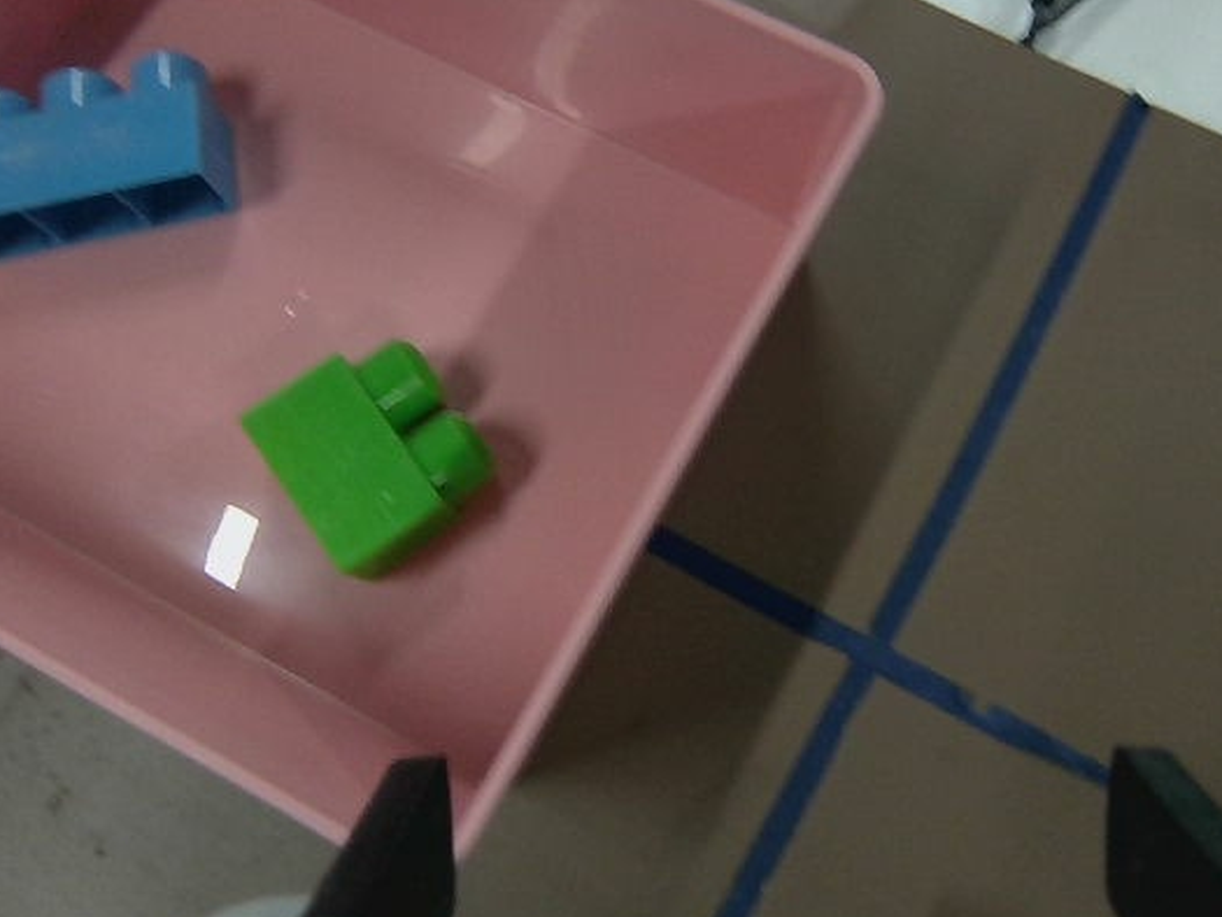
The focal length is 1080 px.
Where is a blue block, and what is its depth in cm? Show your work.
Location: (108, 161)
Endpoints: (63, 70), (99, 238)
Size in the image = √((99 - 63)² + (238 - 70)²) = 172 px
Actual size ≈ 5.9 cm
Depth = focal length × actual size / size in the image = 1080 × 5.9 / 172 = 37.0 cm
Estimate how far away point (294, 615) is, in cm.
35.6
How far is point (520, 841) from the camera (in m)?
0.339
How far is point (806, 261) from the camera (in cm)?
38.5
